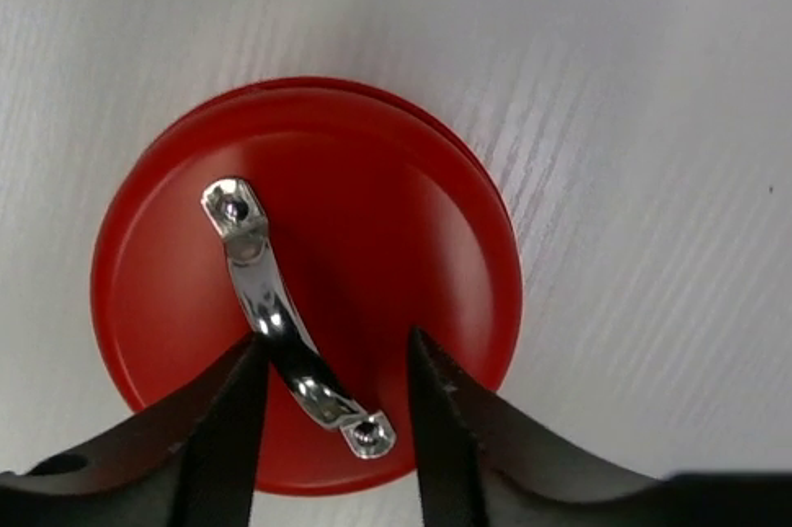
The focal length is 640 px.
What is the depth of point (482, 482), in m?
0.069
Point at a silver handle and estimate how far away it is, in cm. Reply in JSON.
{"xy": [231, 204], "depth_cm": 14.3}
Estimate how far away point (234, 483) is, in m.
0.104
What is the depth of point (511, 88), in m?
0.158
